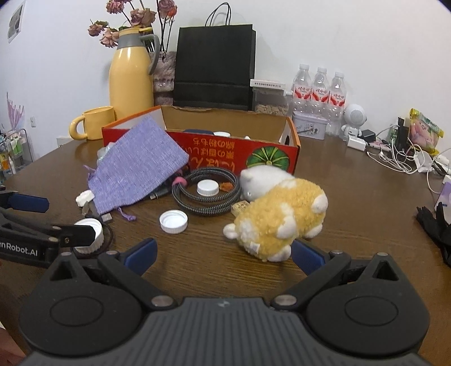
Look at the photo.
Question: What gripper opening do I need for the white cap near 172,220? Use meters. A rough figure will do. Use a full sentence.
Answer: To fit around the white cap near 172,220, the fingers should spread 0.03 meters.

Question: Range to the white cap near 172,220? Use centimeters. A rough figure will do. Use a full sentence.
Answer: The white cap near 172,220 is at a depth of 22 centimeters.

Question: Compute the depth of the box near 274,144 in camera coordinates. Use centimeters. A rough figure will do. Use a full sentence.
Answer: In camera coordinates, the box near 274,144 has a depth of 27 centimeters.

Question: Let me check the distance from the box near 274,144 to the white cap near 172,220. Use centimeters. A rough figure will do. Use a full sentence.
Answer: The box near 274,144 and the white cap near 172,220 are 16 centimeters apart.

